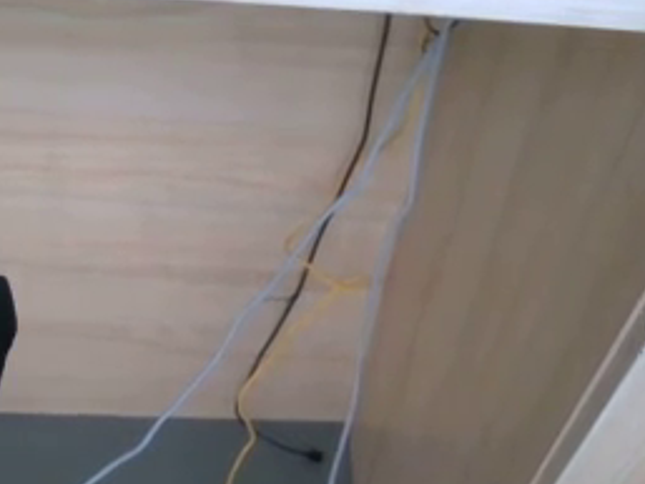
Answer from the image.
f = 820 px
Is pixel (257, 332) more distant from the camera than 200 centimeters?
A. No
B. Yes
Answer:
A
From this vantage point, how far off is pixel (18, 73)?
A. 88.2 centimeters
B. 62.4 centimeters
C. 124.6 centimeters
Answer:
A
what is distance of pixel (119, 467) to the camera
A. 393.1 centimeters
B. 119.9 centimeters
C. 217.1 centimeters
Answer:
B
